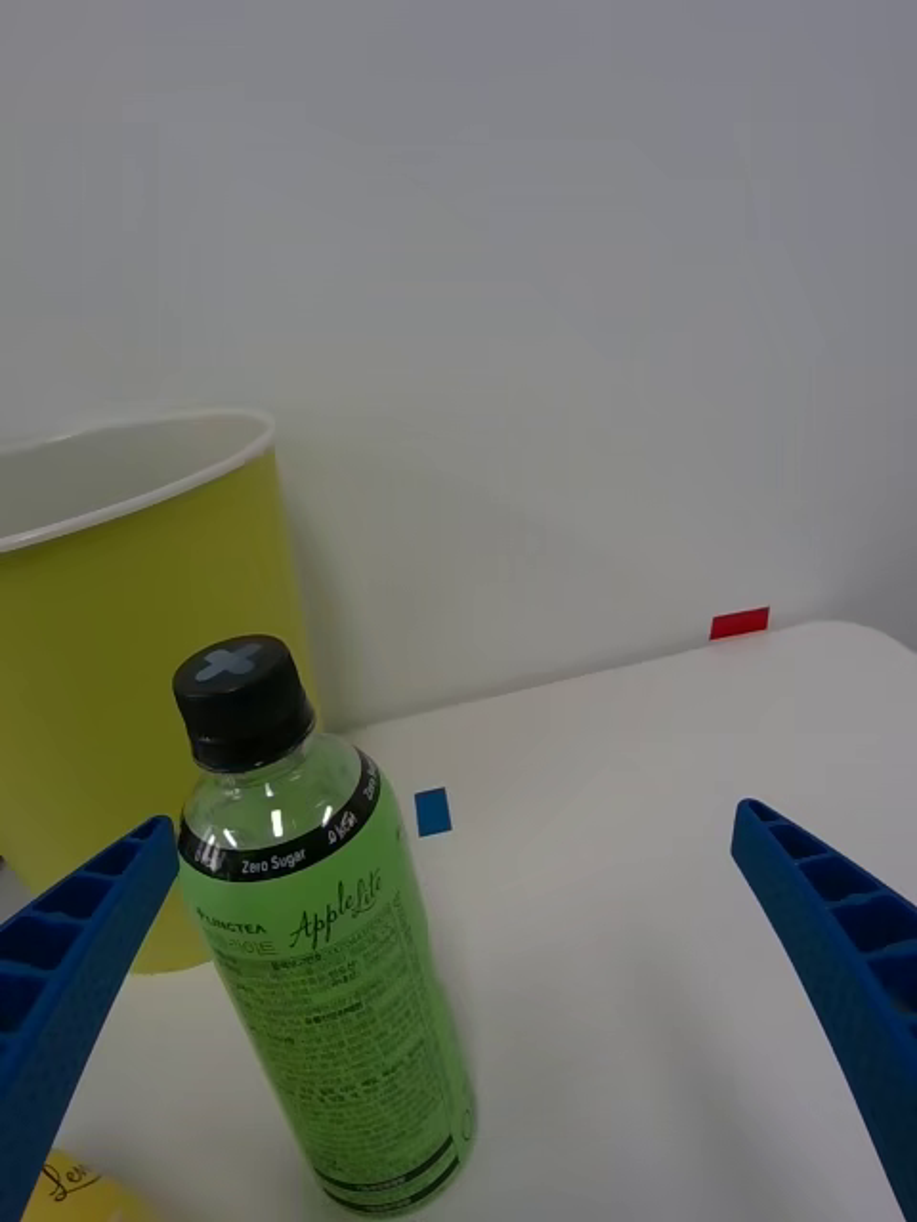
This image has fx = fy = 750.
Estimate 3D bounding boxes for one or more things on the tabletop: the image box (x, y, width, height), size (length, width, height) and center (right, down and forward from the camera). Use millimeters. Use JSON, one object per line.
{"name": "green plastic bottle", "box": [174, 636, 302, 580], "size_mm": [55, 39, 207], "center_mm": [-36, 109, 220]}

